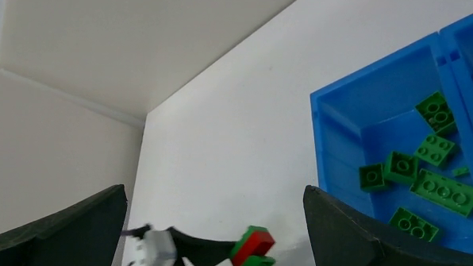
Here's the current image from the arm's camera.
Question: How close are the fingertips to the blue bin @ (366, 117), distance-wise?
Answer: 348 millimeters

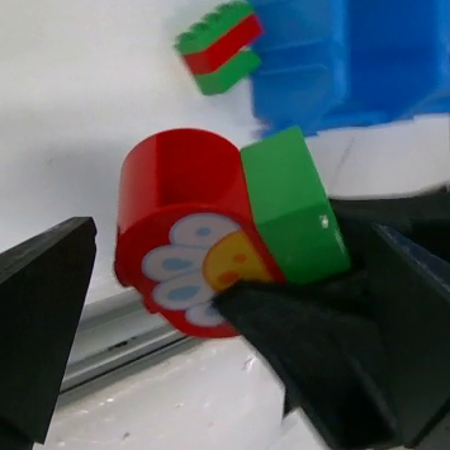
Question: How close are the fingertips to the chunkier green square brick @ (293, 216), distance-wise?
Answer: 31 millimeters

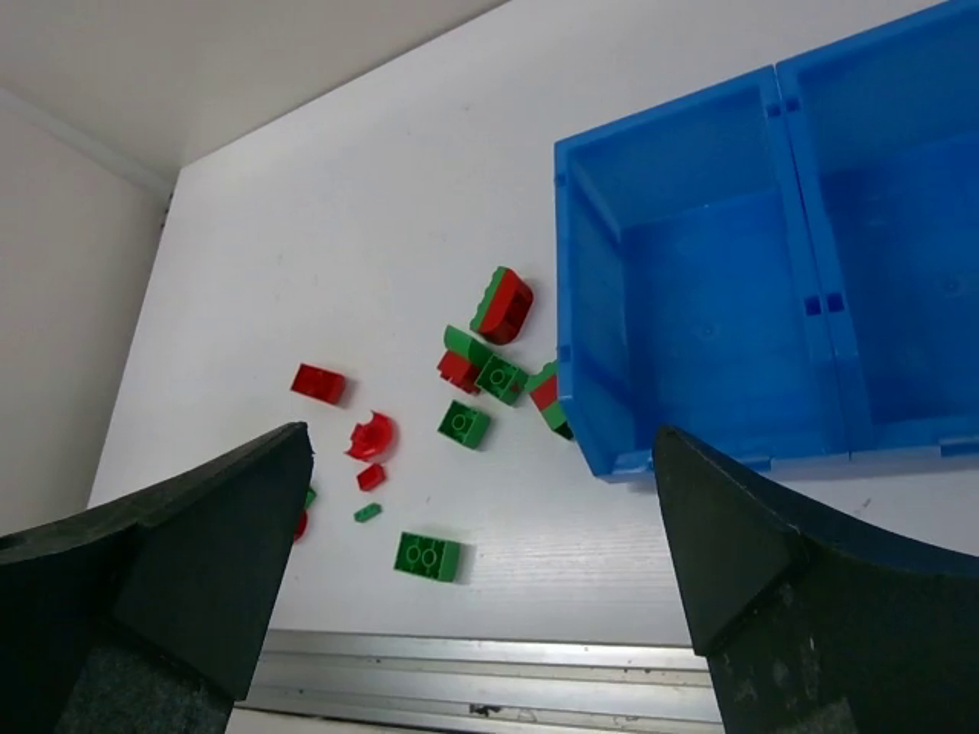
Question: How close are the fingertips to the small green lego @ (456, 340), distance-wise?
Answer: 368 millimeters

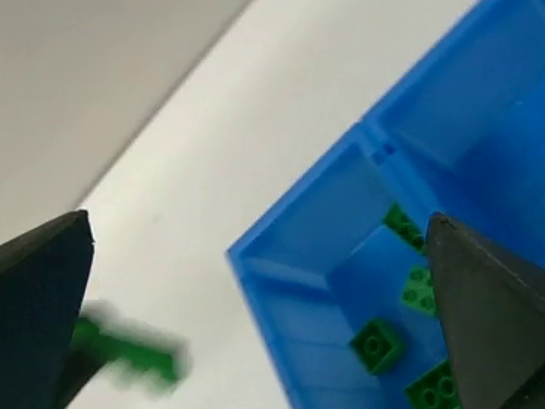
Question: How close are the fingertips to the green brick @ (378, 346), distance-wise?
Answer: 341 millimeters

